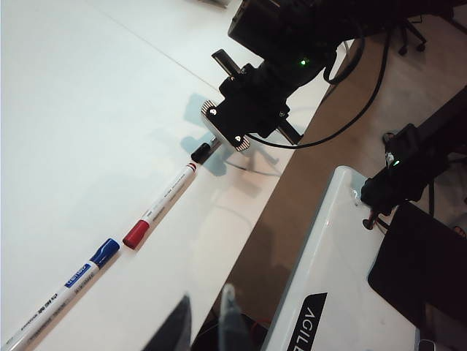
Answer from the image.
Query: How far left or right of the fingertips is the red marker at <153, 213>? Tell me briefly.
Result: Roughly 0.10 m to the left.
Query: How far apart sideways are the gripper tips and the blue-capped marker at <51, 308>, and in what direction? Tell me briefly.
Result: Something like 0.17 m to the left.
Query: Distance of the blue cap from the gripper fingertips? Tell me briefly.
Result: 0.30 m, roughly.
